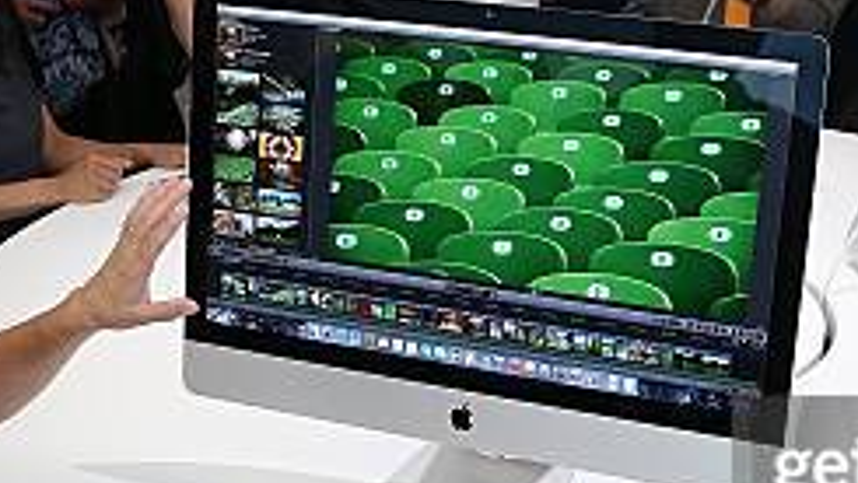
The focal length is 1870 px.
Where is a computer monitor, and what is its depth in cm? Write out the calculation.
Location: (502, 225)
Edges: (194, 183), (796, 274)
Apparent size = sqrt((796 - 194)**2 + (274 - 183)**2) = 609 px
Real size ~ 58.0 cm
Distance from the camera = focal length * real size / apparent size = 1870 * 58.0 / 609 = 178.1 cm
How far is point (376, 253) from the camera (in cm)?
181.1
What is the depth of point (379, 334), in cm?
183.1
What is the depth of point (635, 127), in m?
1.733
